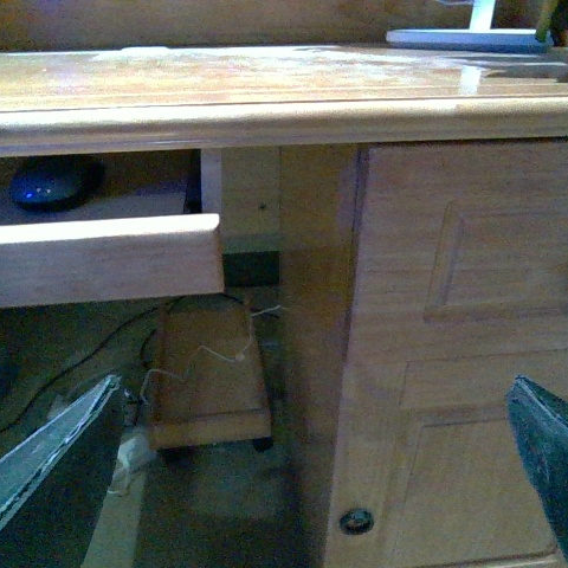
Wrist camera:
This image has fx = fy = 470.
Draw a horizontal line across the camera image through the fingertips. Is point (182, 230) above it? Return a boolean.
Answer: True
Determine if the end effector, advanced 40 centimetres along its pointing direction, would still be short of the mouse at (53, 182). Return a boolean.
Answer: False
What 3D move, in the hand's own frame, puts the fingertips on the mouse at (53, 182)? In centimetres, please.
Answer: 15.5 centimetres left, then 2.5 centimetres down, then 22.9 centimetres forward
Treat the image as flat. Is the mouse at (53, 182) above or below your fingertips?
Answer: Above
